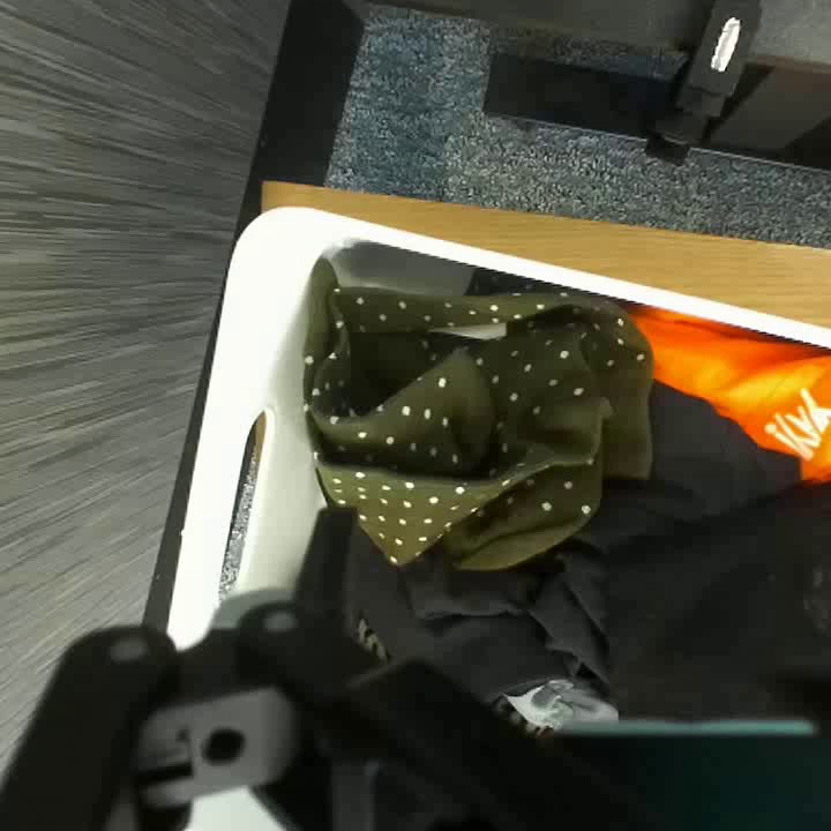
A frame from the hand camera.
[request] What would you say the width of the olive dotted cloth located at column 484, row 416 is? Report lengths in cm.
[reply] Just about 16 cm.
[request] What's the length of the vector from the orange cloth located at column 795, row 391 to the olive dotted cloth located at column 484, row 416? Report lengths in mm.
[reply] It's about 146 mm.
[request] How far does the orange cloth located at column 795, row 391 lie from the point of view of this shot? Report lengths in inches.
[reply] 16 in from the camera.
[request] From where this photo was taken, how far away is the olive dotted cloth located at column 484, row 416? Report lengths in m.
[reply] The camera is 0.41 m from the olive dotted cloth located at column 484, row 416.
